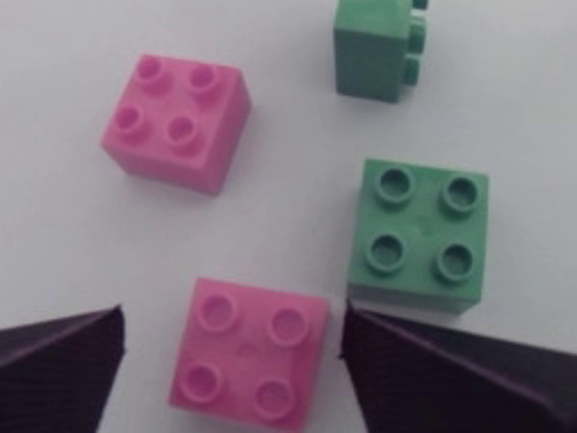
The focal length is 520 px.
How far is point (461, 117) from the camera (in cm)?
14.1
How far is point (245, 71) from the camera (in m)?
0.161
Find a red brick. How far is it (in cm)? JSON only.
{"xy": [254, 354], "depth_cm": 11.0}
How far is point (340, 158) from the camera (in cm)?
14.4
